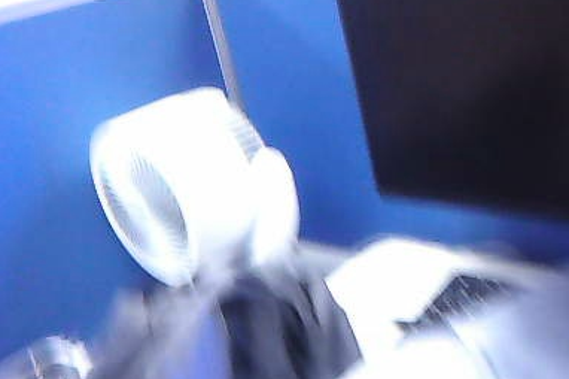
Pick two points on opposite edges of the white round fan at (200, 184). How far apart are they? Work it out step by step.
True span: about 22.8 cm
Edges: (108, 215), (281, 157)
Apparent span = sqrt((281 - 108)^2 + (215 - 157)^2) = 182 px
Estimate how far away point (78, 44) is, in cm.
82.4
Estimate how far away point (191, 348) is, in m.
0.493
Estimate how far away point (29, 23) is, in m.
0.779
